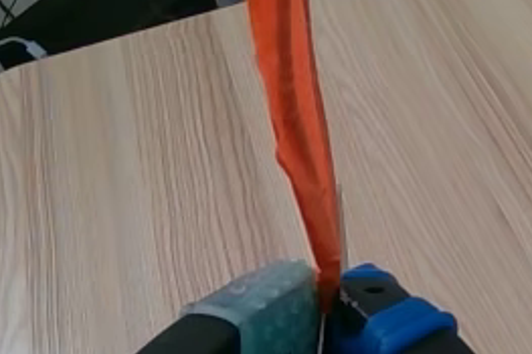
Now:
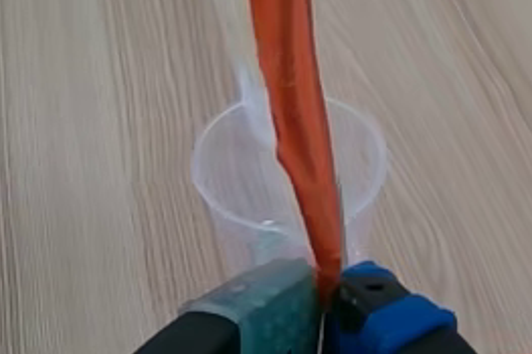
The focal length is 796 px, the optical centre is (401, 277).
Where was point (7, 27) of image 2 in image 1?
[64, 336]
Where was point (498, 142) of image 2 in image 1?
out of view
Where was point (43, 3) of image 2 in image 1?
[102, 298]
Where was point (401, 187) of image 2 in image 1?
out of view
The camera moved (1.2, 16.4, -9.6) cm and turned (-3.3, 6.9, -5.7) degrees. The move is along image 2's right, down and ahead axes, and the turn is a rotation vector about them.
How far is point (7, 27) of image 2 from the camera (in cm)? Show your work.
In image 1: (64, 336)
Lens distortion: too large to triangulate
Estimated depth ≈ 55.8 cm
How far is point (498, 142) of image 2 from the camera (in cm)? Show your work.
In image 1: out of view, so can't triangulate
Estimated depth ≈ 51.8 cm
